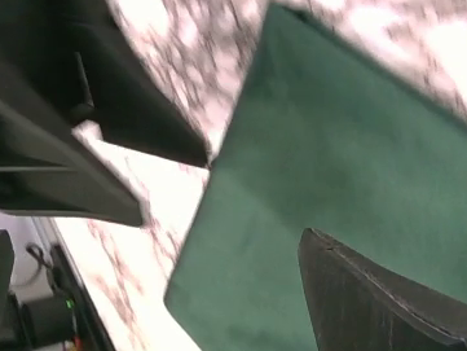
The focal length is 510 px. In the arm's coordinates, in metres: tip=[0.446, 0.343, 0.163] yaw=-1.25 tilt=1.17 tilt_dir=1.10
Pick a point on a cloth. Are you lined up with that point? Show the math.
Cloth: pixel (335, 148)
Going straight down, the gripper lands at: (436, 189)
Error right in the picture ≈ -0.057 m
Error up in the picture ≈ 0.014 m
Picture right, in the arm's axes = (cos(yaw), sin(yaw)) = (cos(-1.25), sin(-1.25)) = (0.315, -0.949)
Picture up, in the arm's axes = (-sin(yaw), cos(yaw)) = (0.949, 0.315)
Move = error right · picture right + error up · picture up = -0.057 · (0.315, -0.949) + 0.014 · (0.949, 0.315) = (-0.005, 0.059) m
Target = tip + move = (0.446, 0.343) + (-0.005, 0.059) = (0.441, 0.402) m
Distance to move = √((-0.005)² + 0.059²) = 0.059 m
Lined up (within 0.02 m)? 0.059 ≥ 0.02, so no
